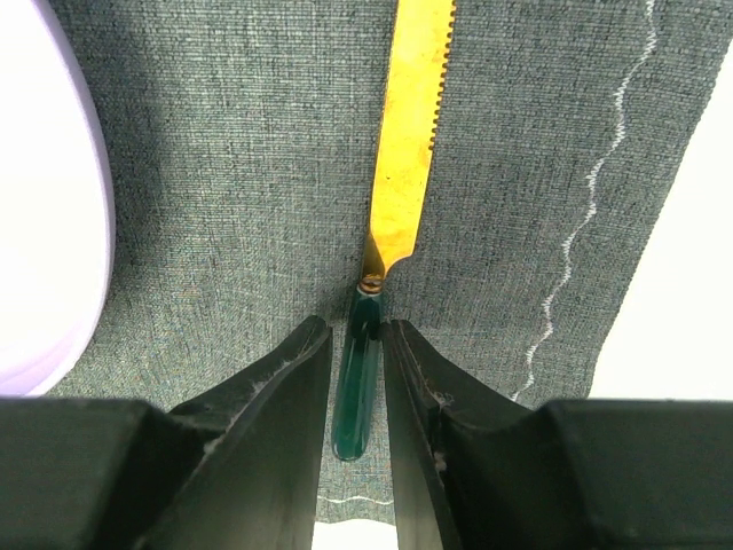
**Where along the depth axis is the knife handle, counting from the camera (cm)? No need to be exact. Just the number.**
15

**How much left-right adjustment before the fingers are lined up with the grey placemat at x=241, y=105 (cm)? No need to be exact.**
left by 3

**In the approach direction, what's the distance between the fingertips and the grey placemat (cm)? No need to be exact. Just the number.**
3

